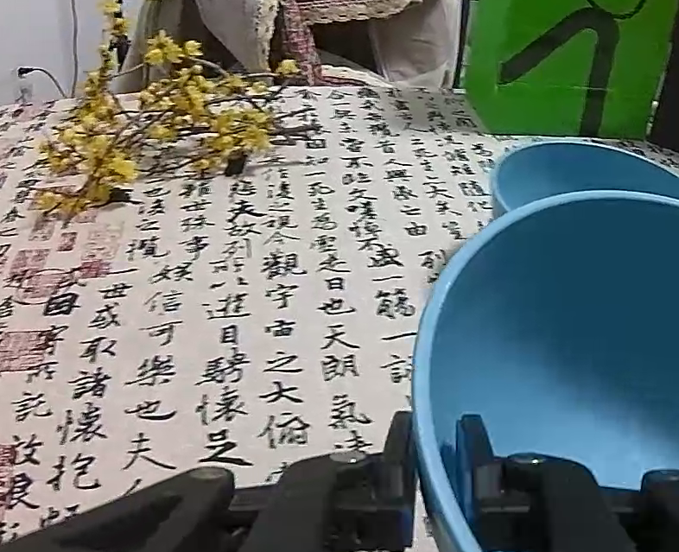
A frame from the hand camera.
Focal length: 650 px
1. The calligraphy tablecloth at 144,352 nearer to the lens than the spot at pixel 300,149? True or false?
true
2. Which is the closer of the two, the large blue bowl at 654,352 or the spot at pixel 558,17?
the large blue bowl at 654,352
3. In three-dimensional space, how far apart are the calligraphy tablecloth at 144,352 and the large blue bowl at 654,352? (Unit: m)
0.28 meters
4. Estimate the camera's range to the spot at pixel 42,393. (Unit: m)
0.34 meters
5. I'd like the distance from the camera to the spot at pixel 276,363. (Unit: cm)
37 centimeters
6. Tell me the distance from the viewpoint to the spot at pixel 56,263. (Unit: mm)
436 millimeters
